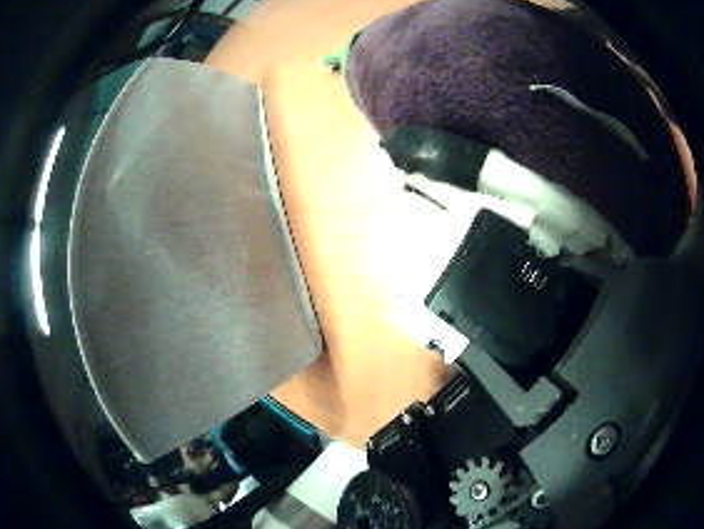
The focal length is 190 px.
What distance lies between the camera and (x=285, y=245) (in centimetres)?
15.4

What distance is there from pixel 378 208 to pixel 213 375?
140 mm

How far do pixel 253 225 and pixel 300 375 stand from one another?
16.2 centimetres

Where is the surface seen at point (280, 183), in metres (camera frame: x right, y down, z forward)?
(-0.066, -0.074, 0.159)

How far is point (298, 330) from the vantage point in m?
0.140

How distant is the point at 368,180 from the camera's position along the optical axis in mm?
116

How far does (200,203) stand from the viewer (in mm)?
101

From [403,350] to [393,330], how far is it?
0.016 meters

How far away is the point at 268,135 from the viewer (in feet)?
0.544

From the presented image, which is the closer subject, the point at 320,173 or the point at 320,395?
the point at 320,173

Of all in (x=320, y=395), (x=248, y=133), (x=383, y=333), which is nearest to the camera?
(x=383, y=333)

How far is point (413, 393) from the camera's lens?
0.392ft

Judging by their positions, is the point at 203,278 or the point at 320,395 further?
the point at 320,395

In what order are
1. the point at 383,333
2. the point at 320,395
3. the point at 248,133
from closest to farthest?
the point at 383,333 < the point at 248,133 < the point at 320,395

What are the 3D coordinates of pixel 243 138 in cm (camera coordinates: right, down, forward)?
(-10.3, -11.7, 14.1)

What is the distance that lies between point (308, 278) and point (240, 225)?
6.7cm

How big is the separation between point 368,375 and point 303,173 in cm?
17.3

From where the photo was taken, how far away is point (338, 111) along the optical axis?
0.394 feet

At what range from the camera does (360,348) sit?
0.138 m

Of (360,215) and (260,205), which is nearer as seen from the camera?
(360,215)

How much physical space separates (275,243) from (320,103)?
0.124 metres

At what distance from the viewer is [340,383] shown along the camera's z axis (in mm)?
156

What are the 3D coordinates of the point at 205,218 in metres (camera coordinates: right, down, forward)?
(-0.095, -0.030, 0.103)
